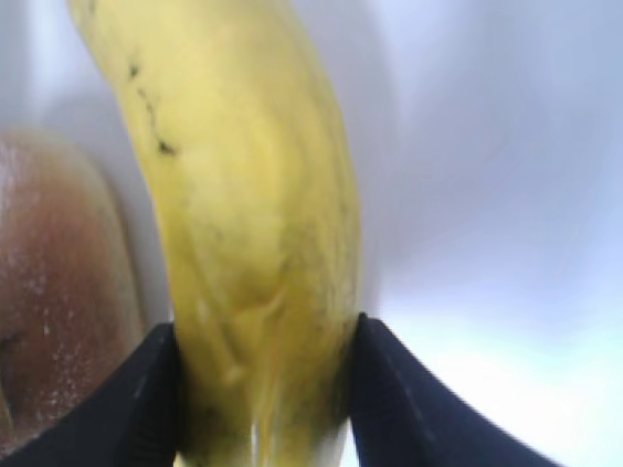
Operator: Does the banana at x=219, y=82 miss out on being the more distant of it and the bread at x=22, y=254 from the lens?
Robot: Yes.
Operator: Tearing strips off a print of this image starting at its bottom, which of the bread at x=22, y=254 or the banana at x=219, y=82 is torn away first?
Robot: The bread.
Operator: Suppose a laser rangefinder on the camera measures both. Which reflection returns sooner, the bread at x=22, y=254 or the banana at x=219, y=82?
Robot: The banana.
Operator: Is the banana at x=219, y=82's center x pixel coordinate less than the bread at x=22, y=254's?
Robot: No.
Operator: Which half of the photo could you skip when looking for the bread at x=22, y=254, left or right?
Robot: Right.
